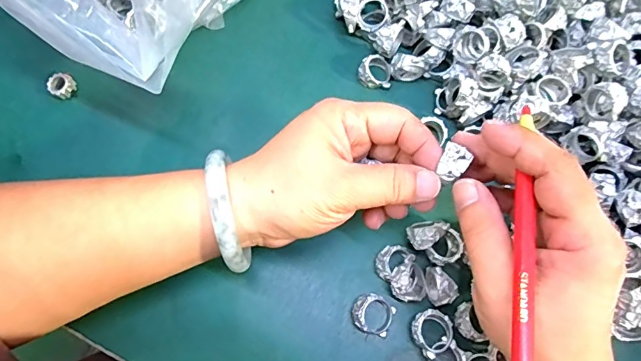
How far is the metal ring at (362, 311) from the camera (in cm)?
27.4
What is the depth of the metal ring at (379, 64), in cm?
32.5
